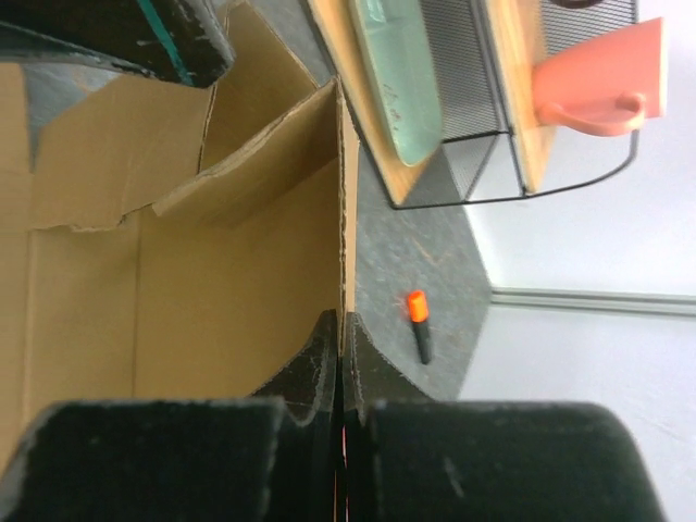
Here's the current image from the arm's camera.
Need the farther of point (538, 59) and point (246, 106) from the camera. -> Point (538, 59)
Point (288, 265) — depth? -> 16.8 cm
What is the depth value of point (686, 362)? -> 62.4 cm
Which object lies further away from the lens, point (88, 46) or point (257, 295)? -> Point (257, 295)
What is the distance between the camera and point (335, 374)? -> 9.2 cm
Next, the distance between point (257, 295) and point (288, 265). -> 2.2 cm
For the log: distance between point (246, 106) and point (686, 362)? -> 75.1 cm
